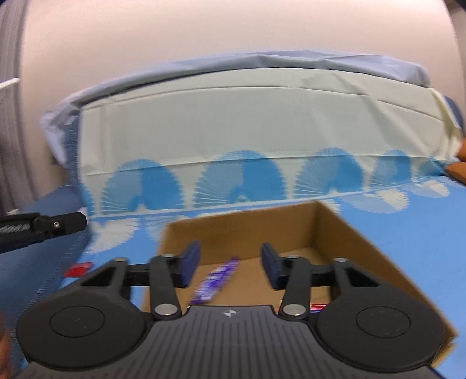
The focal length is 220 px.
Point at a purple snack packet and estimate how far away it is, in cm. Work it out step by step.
Pixel: (217, 280)
Endpoints: (207, 275), (221, 288)
Apparent size = sqrt((221 - 207)**2 + (288 - 275)**2) = 19 px
Physical size ~ 3.1 cm
Distance = focal length * physical size / apparent size = 220 * 3.1 / 19 = 35.9 cm
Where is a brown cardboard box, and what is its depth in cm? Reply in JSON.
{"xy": [241, 217], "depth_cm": 37.5}
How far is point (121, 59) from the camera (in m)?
0.634
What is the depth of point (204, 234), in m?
0.377
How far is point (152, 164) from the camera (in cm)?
59.9
